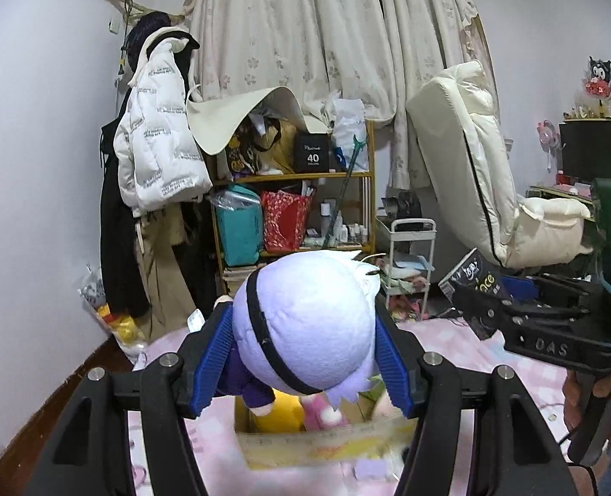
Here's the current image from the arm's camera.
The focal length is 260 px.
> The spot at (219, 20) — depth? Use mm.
975
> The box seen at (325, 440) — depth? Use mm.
228
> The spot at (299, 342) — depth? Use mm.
94
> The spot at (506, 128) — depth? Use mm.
1136
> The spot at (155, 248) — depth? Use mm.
978
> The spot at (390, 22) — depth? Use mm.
942
